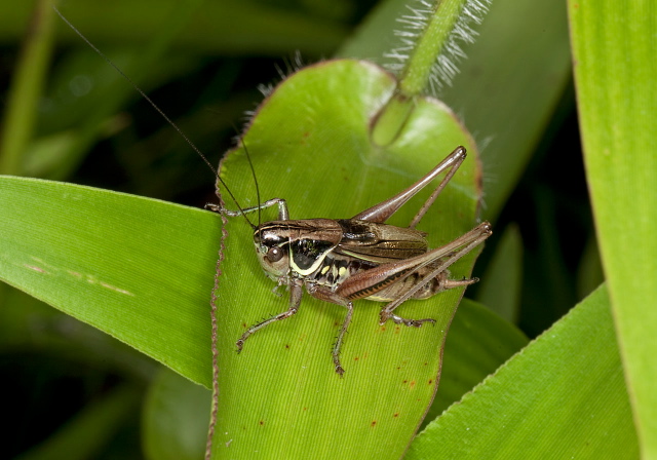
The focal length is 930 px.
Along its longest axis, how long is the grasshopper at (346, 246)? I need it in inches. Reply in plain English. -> My estimate is 1.5 inches.
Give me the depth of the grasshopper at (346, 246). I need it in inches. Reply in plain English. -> 2.9 inches.
